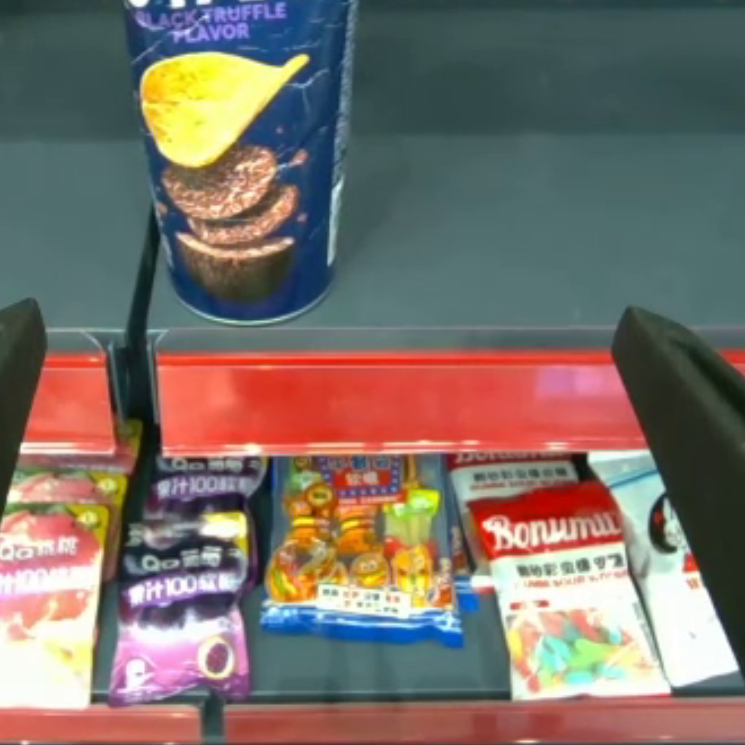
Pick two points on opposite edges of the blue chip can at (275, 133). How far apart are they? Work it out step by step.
True size ≈ 6.4 cm
Endpoints: (145, 133), (346, 133)
Size in the image = 346 - 145 = 201 px
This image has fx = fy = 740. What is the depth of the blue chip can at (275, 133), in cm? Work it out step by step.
Depth = focal length * true size / size in the image = 740 * 6.4 / 201 = 23.6 cm
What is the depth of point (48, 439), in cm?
28.7
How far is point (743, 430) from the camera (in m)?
0.091
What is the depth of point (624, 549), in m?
0.622
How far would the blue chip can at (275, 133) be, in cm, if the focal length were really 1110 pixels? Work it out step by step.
Depth = focal length * true size / size in the image = 1110 * 6.4 / 201 = 35.3 cm
